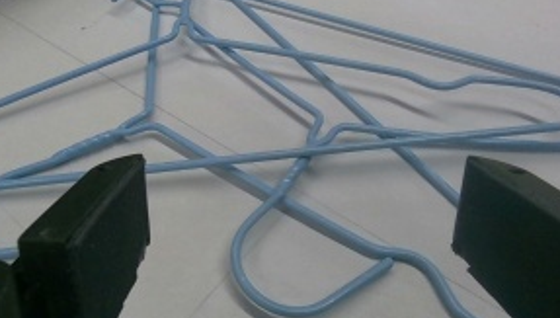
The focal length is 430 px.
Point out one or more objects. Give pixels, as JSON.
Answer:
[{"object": "hanger hook", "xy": [309, 299]}]

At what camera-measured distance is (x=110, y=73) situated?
25.8cm

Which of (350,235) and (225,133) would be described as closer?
(350,235)

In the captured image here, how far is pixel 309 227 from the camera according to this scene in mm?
187

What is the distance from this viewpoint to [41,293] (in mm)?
64

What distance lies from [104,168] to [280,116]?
0.500 feet

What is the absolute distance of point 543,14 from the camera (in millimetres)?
301

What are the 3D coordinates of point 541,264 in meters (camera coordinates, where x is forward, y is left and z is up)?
(0.076, -0.046, -0.019)

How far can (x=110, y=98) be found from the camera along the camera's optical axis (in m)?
0.242

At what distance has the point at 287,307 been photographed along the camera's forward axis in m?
0.162

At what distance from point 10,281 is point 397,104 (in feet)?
0.700

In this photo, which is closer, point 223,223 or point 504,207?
point 504,207

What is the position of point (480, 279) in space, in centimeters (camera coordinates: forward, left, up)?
(9.2, -4.3, -2.6)

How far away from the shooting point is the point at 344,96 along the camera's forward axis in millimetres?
241

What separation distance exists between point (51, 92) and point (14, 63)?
0.043 metres

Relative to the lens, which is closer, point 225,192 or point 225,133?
point 225,192

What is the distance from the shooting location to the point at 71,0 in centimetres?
31.2

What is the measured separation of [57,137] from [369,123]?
0.167 meters
